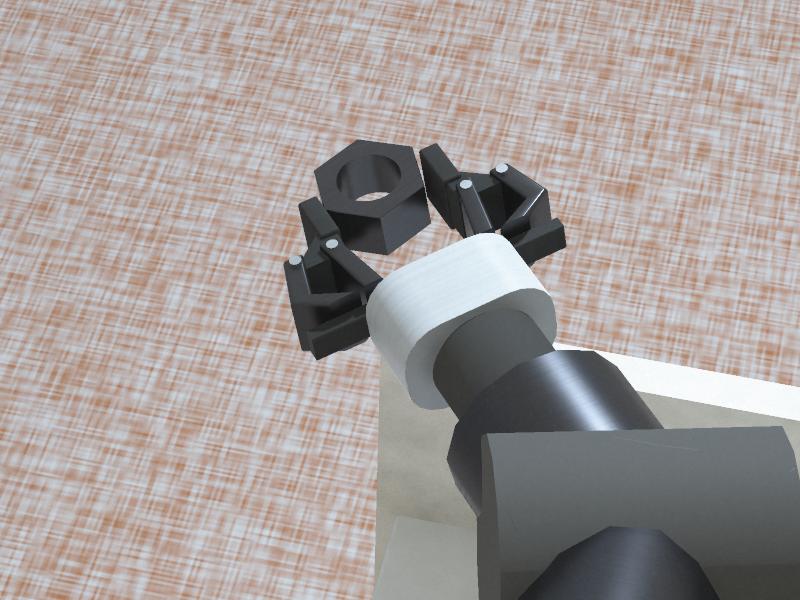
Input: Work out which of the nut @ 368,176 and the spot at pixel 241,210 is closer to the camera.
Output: nut @ 368,176
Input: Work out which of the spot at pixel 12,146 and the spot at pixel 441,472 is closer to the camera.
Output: spot at pixel 441,472
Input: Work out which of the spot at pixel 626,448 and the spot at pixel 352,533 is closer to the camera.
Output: spot at pixel 626,448
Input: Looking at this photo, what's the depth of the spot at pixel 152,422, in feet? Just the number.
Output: 7.2
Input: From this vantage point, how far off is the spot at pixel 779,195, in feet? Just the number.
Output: 7.9
